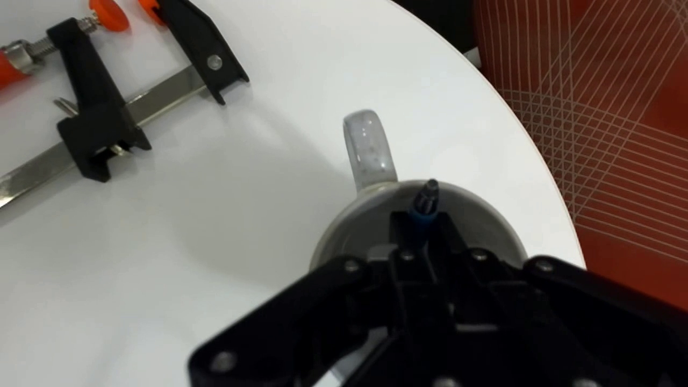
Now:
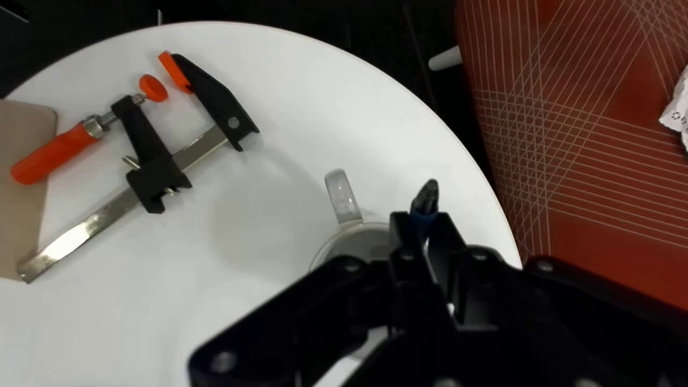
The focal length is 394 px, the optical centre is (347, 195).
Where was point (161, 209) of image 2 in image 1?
[105, 177]
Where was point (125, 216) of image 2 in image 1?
[52, 181]
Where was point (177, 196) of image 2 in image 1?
[129, 159]
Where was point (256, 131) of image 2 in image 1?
[244, 79]
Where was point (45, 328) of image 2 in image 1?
out of view
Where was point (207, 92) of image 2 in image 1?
[181, 20]
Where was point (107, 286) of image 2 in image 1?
[20, 280]
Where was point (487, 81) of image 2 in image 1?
[510, 79]
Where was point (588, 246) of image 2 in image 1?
[620, 271]
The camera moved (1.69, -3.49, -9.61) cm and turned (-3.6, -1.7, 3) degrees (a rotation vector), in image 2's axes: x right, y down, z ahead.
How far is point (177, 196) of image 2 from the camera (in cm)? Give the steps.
Match in image 1: (129, 159)
Lens distortion: small
Corrected for the turn = (129, 159) rotated by (3.6, 1.7, -3) degrees = (140, 146)
Disparity in y = 146 − 196 = -50 px
Pixels from centre = 146 − 195 = -49 px
Depth = (focal length × move down − pixels from centre × move ahead) ÷ disparity = (394 × (-3.49) − (-49) × (-9.61)) ÷ (-50) = (-1375.06 − 470.89) ÷ (-50) = -1845.95 ÷ (-50) = 36.9 cm
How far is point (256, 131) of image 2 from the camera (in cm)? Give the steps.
Match in image 1: (244, 79)
Lens distortion: small
Corrected for the turn = (244, 79) rotated by (3.6, 1.7, -3) degrees = (248, 58)
Disparity in y = 58 − 131 = -73 px
Pixels from centre = 58 − 195 = -137 px
Depth = (focal length × move down − pixels from centre × move ahead) ÷ disparity = (394 × (-3.49) − (-137) × (-9.61)) ÷ (-73) = (-1375.06 − 1316.57) ÷ (-73) = -2691.63 ÷ (-73) = 36.9 cm
